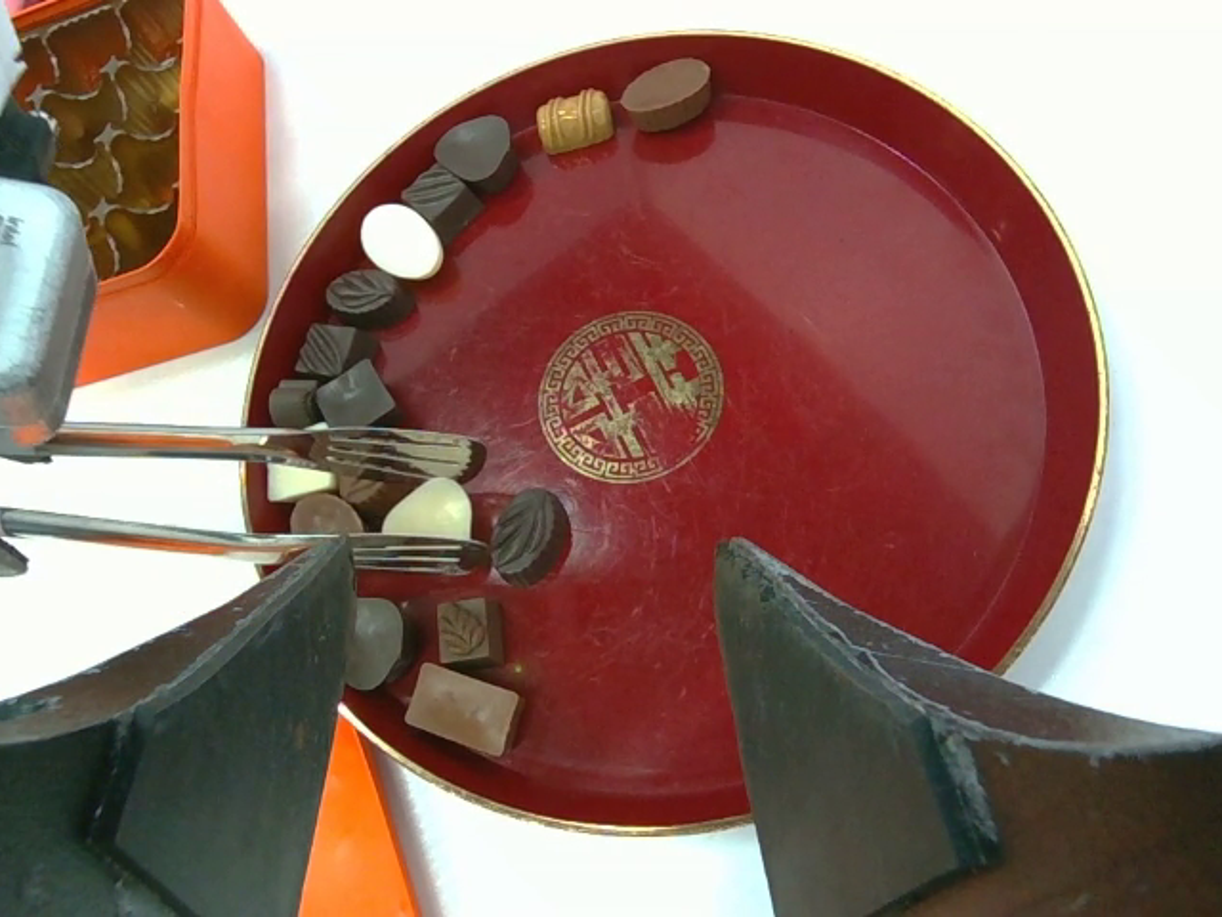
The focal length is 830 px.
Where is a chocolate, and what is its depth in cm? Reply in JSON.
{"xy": [529, 530], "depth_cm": 29.1}
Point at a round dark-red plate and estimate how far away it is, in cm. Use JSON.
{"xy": [749, 333], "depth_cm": 30.5}
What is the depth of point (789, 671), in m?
0.104
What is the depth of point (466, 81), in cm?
39.1
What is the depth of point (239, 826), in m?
0.092
